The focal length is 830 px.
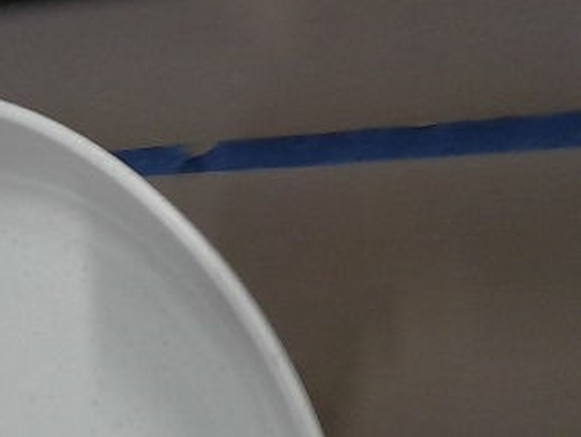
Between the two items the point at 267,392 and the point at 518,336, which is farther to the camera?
the point at 518,336

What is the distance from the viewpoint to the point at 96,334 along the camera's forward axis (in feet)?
0.59

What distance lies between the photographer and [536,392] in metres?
0.23

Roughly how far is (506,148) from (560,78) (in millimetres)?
23

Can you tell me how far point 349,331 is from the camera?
24.5 centimetres

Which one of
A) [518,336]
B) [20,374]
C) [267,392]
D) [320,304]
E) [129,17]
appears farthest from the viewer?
[129,17]

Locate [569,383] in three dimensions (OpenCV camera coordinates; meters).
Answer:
(0.073, 0.043, 0.223)

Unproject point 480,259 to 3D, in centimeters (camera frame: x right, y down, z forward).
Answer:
(5.2, 1.1, 23.0)

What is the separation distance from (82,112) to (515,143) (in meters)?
0.14

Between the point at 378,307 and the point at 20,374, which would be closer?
the point at 20,374

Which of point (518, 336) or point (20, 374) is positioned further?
point (518, 336)

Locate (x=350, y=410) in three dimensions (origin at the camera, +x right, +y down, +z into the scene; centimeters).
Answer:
(1.8, 5.6, 24.7)

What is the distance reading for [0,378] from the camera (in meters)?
0.19

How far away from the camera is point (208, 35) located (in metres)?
0.26

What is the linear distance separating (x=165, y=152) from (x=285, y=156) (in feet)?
0.14

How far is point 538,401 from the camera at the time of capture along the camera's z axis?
226 mm

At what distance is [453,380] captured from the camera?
9.24 inches

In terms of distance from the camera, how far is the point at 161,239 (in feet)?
0.56

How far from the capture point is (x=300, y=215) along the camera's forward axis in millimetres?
250

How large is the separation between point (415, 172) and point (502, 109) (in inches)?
1.15

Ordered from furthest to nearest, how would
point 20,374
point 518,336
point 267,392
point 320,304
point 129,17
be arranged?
point 129,17
point 320,304
point 518,336
point 20,374
point 267,392

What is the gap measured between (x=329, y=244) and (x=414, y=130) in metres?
0.04
